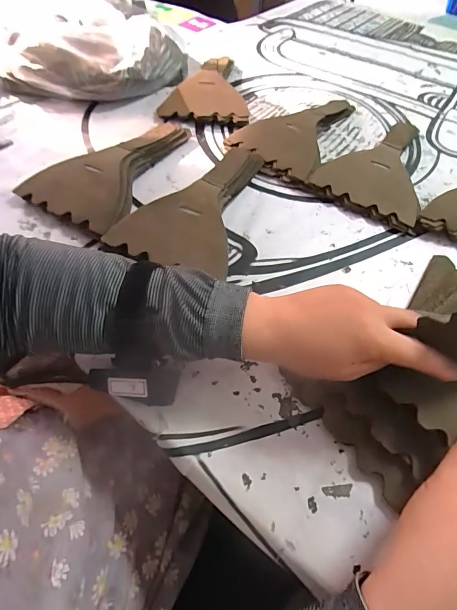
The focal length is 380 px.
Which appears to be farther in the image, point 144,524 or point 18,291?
point 144,524

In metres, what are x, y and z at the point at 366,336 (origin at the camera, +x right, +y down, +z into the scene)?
(0.103, 0.022, 0.278)

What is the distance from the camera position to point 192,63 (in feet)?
2.53

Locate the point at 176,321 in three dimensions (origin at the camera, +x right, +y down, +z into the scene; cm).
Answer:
(-3.9, 1.0, 30.2)

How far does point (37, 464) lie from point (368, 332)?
298 mm

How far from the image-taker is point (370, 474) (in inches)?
12.55

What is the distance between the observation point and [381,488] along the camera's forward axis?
31.5cm

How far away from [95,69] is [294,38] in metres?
0.56

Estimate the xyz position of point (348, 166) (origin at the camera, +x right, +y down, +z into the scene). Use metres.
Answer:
(0.177, -0.205, 0.519)

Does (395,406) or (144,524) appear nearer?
(395,406)

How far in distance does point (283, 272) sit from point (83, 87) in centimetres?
49.9

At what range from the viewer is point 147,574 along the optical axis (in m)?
0.40

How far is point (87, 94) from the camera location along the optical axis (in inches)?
24.89

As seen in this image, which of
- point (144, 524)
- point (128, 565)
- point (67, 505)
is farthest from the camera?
point (144, 524)

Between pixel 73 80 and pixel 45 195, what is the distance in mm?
283

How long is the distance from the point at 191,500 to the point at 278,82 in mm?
743

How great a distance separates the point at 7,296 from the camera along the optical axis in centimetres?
30.4

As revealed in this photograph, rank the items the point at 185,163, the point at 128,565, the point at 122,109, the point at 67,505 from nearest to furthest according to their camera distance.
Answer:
the point at 67,505
the point at 128,565
the point at 185,163
the point at 122,109

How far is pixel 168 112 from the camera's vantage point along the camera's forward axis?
62.1 centimetres

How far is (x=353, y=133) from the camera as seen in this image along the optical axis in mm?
623

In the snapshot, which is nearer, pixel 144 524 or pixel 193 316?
pixel 193 316

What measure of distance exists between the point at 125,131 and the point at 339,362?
1.883 ft

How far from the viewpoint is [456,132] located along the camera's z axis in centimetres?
63.2
